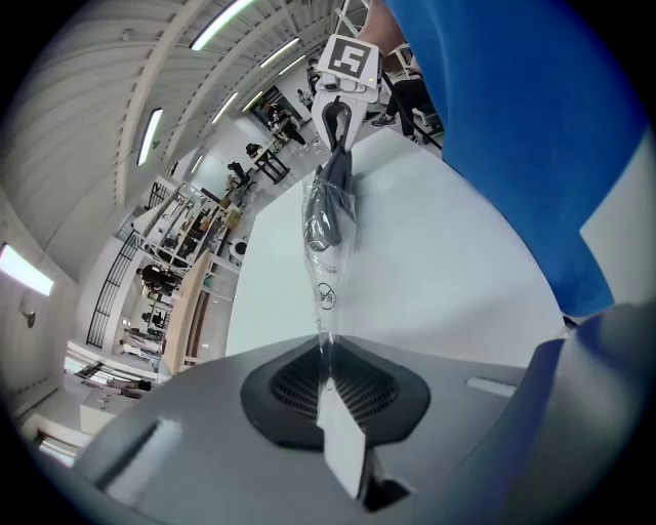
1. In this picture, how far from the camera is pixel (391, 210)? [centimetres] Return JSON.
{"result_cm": 25}
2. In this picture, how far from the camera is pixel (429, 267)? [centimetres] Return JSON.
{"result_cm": 18}
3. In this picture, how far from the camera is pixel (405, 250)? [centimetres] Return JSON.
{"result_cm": 20}
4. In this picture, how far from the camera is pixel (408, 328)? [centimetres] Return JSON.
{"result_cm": 16}
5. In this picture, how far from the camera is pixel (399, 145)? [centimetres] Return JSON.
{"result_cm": 32}
